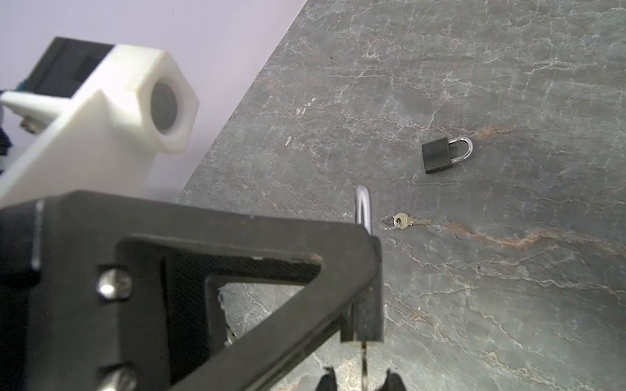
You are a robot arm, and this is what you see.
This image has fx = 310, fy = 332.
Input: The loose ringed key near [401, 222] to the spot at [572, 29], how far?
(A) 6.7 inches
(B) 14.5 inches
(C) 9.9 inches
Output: (C) 9.9 inches
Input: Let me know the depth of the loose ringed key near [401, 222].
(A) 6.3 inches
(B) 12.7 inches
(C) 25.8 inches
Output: (B) 12.7 inches
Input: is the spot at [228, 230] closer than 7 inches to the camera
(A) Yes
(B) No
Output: (A) Yes
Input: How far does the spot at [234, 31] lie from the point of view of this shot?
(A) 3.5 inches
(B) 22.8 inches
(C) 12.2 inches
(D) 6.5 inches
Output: (B) 22.8 inches
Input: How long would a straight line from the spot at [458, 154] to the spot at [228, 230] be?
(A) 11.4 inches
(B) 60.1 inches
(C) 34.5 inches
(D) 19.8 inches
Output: (A) 11.4 inches
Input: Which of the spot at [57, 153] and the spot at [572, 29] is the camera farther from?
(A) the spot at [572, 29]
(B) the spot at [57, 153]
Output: (A) the spot at [572, 29]
